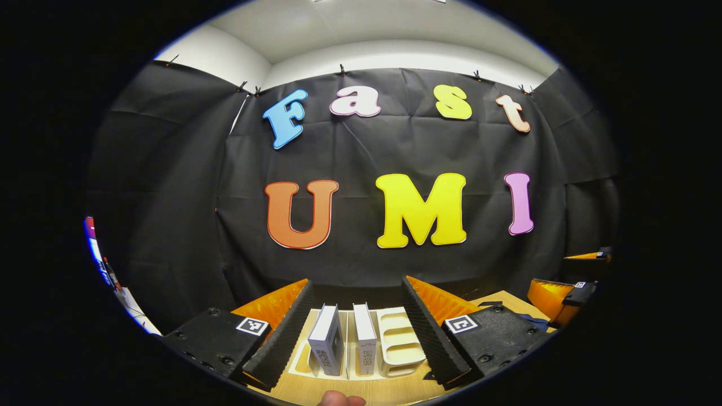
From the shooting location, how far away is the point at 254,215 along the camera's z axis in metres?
0.60

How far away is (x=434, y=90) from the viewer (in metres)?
0.58

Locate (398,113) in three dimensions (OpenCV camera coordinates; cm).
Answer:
(15.0, -40.2, 59.5)

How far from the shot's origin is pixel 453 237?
0.56 meters

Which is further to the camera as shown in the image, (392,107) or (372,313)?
(392,107)

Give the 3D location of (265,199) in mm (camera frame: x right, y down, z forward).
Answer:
(-355, -23, 605)

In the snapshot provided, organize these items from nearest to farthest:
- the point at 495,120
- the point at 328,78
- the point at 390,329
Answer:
the point at 390,329, the point at 495,120, the point at 328,78

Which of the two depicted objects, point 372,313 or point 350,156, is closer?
point 372,313

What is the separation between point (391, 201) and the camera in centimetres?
57.5

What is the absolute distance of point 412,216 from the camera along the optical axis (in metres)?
0.57

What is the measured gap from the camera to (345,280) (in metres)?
0.58

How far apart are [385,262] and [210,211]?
72.2 centimetres

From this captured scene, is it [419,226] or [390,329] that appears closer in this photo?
[390,329]

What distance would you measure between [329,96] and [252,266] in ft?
2.85

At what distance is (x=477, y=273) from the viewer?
55.9 cm

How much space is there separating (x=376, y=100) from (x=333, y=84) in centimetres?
23.9

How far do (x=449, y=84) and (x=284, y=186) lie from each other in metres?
0.90

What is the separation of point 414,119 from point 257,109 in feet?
2.35

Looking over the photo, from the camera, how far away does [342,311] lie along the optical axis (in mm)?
383

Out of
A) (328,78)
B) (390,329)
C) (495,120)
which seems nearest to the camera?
(390,329)

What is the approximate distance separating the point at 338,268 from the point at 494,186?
68.1 centimetres

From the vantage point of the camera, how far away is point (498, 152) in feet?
1.74

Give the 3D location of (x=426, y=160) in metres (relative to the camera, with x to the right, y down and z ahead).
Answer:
(0.230, -0.174, 0.572)
